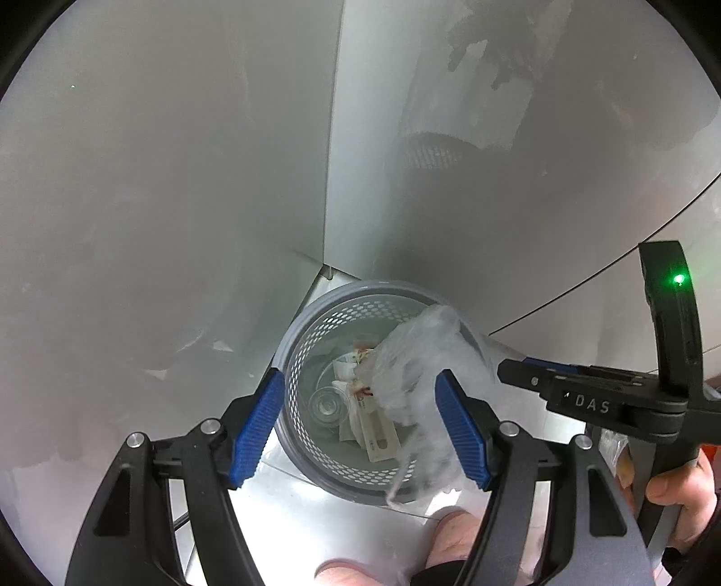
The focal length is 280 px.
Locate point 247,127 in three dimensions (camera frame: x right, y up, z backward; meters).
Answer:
(-0.068, 0.105, -0.131)

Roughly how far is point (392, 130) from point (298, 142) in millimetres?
91

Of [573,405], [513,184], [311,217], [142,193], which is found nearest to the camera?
[142,193]

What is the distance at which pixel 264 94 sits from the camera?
125 millimetres

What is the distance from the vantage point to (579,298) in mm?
304

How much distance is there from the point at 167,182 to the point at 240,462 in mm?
122

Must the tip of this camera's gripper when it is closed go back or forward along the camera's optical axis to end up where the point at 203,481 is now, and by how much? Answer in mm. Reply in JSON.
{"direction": "back", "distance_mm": 85}

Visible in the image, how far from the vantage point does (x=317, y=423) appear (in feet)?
1.341

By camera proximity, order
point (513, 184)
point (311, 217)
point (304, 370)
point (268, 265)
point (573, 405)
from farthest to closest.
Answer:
1. point (304, 370)
2. point (311, 217)
3. point (268, 265)
4. point (513, 184)
5. point (573, 405)

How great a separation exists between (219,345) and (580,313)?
19.17 inches

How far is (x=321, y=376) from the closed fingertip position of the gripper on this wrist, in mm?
340

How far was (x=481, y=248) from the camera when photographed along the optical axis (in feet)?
1.067

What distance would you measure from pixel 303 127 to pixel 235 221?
98mm

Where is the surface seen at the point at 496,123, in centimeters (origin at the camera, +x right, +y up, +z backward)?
(11.4, 15.0, -17.5)

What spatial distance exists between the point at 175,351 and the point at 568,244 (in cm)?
39.5

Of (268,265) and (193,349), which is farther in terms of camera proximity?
(268,265)

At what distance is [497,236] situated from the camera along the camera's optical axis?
29.4 centimetres

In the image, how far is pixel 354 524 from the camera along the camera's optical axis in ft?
1.384

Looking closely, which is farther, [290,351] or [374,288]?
[374,288]

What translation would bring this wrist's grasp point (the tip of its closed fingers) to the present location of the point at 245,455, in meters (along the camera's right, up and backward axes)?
(-0.033, -0.009, 0.065)

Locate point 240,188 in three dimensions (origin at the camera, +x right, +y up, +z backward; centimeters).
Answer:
(-8.1, 7.7, -16.4)

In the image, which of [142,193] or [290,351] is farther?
[290,351]

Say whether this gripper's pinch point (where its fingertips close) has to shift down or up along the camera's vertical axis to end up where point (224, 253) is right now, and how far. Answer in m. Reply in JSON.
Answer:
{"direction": "up", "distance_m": 0.071}

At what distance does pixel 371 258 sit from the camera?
1.497 ft

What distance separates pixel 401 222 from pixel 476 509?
2.028 feet

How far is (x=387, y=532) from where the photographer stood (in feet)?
1.380

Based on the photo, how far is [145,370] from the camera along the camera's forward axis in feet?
0.444
